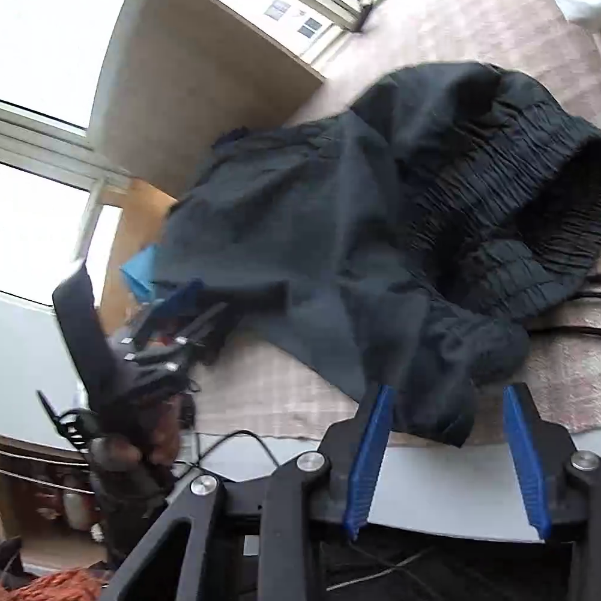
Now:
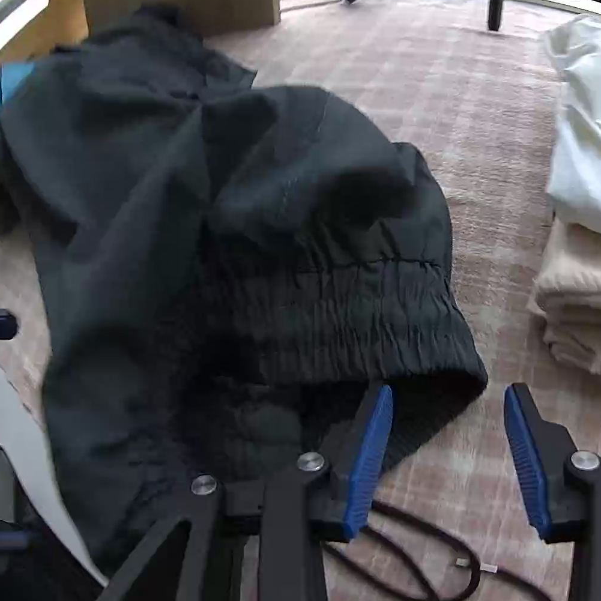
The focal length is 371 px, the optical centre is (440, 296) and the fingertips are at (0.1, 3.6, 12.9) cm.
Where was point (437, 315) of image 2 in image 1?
[562, 121]
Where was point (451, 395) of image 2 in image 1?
out of view
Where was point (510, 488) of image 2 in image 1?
out of view
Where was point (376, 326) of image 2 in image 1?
[534, 149]
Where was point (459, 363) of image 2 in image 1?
[592, 135]
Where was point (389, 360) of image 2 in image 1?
[552, 159]
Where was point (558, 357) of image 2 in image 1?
out of view
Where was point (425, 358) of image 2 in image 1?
[571, 143]
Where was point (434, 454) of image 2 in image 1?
out of view
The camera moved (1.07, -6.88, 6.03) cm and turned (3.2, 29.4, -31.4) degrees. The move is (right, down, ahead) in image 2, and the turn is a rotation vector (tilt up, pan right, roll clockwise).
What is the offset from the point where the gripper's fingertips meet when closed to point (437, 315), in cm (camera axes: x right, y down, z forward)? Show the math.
Match in image 1: (562, 121)
Lens distortion: significant, but it mostly cancels in the depth
Without the rotation = (562, 121) rotated by (-3.2, -29.4, 31.4) degrees = (436, 189)
Disparity in y = 189 - 315 = -126 px
Pixels from centre = 189 - 296 = -107 px
Depth = (focal length * move down - pixels from centre * move ahead) / disparity = (371 * (-6.88) - (-107) * 6.03) / (-126) = (-2552.48 - (-645.21)) / (-126) = -1907.27 / (-126) = 15.1 cm
Right of the camera = (x - centre x) * depth / focal length = (437 - 440) * 15.1 / 371 = -0.1 cm
Down from the camera = (y - centre y) * depth / focal length = (315 - 296) * 15.1 / 371 = 0.8 cm
From the fingertips = (right, down, depth) - fingertips = (-0.1, 0.8, 15.1) - (0.1, 3.6, 12.9) = (-0.2, -2.8, 2.2) cm
Would the fingertips close on that exact spot? no
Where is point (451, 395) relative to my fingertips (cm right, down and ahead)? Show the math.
Match in image 1: out of view, so can't triangulate
Depth ~ 16.1 cm
Right of the camera = (x - centre x) * depth / focal length = (451 - 440) * 16.1 / 371 = 0.5 cm
Down from the camera = (y - centre y) * depth / focal length = (395 - 296) * 16.1 / 371 = 4.3 cm
From the fingertips = (right, down, depth) - fingertips = (0.5, 4.3, 16.1) - (0.1, 3.6, 12.9) = (0.4, 0.7, 3.2) cm
Would the fingertips close on that exact spot? no
